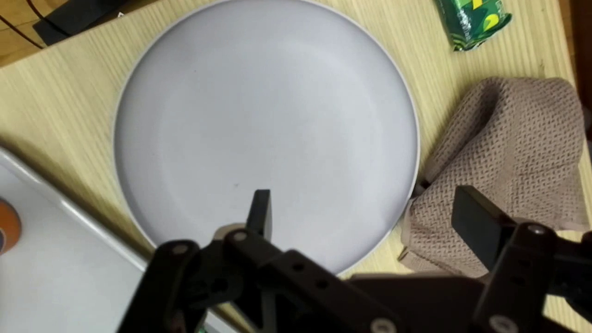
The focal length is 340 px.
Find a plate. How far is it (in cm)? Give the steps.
Location: (268, 129)
Edges: (118, 105), (419, 152)
Apparent size = sqrt((419 - 118)**2 + (152 - 105)**2) = 305 px
Real size ~ 26.1 cm
Distance = focal length * real size / apparent size = 340 * 26.1 / 305 = 29.1 cm
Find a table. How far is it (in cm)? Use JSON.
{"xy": [69, 120], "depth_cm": 28.5}
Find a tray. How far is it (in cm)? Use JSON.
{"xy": [64, 202], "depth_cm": 28.1}
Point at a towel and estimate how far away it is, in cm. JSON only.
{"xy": [523, 147], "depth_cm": 27.7}
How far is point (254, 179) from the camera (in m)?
0.309
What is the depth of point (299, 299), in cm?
8.1
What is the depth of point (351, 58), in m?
0.291
